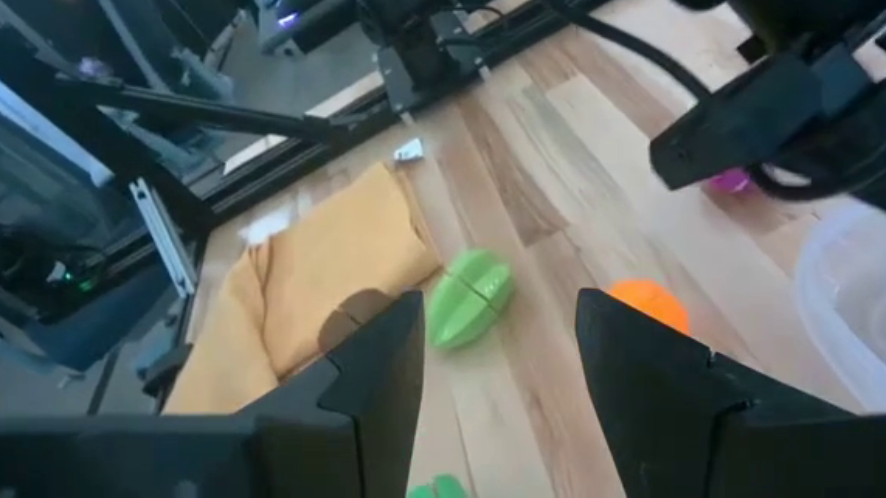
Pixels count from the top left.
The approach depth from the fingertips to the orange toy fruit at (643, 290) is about 16 cm.
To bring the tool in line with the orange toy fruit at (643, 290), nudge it right.
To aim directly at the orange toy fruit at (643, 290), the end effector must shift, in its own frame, down.
